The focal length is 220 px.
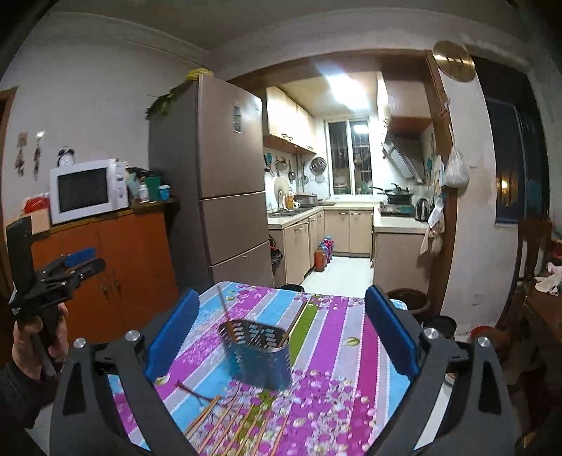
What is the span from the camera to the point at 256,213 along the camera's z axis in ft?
4.501

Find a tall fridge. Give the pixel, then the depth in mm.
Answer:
(228, 196), 1140 mm

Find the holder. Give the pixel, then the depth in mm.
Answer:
[258, 354], 339 mm

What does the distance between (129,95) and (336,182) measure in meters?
3.244

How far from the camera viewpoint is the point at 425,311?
116.3 cm

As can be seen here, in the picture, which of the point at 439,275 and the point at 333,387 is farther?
the point at 439,275

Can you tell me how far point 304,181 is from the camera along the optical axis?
3.598 m

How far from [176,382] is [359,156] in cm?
370.3

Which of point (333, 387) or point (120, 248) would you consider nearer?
point (333, 387)

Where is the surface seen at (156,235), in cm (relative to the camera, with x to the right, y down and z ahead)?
(-66.5, 2.0, 100.6)

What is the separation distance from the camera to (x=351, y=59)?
1.099m

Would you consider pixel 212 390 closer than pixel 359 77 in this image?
Yes

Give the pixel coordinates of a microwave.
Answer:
(87, 189)

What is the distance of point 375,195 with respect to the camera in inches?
130.26

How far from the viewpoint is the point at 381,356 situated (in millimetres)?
422

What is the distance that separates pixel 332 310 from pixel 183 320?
0.644m

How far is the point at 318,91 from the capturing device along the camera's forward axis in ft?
7.340

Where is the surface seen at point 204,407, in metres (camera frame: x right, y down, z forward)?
(-0.159, 0.359, 0.309)

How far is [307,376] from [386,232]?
138.2 cm

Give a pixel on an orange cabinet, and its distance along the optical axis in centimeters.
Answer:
[116,266], 78.1 centimeters

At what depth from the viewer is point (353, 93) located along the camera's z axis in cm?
225.2
